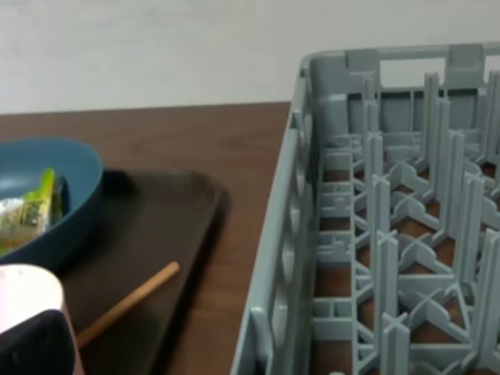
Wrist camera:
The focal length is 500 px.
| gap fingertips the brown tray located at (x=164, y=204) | 15 in. |
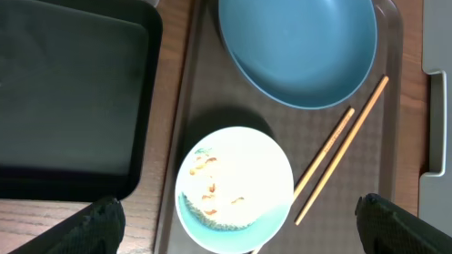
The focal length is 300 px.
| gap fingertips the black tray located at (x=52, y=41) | 11 in. |
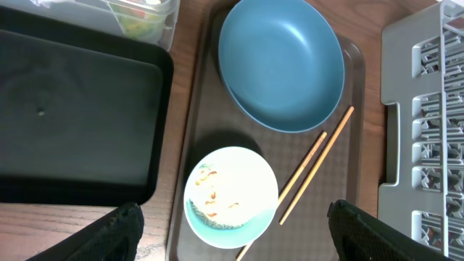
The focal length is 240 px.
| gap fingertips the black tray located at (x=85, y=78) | 11 in. |
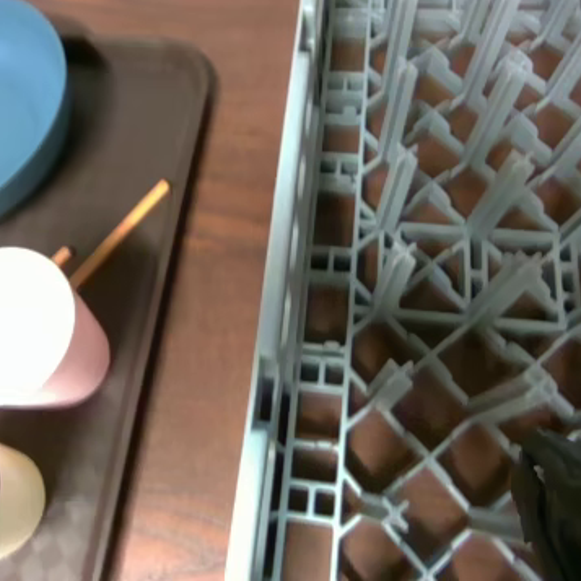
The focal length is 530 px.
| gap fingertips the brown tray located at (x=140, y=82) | 14 in. |
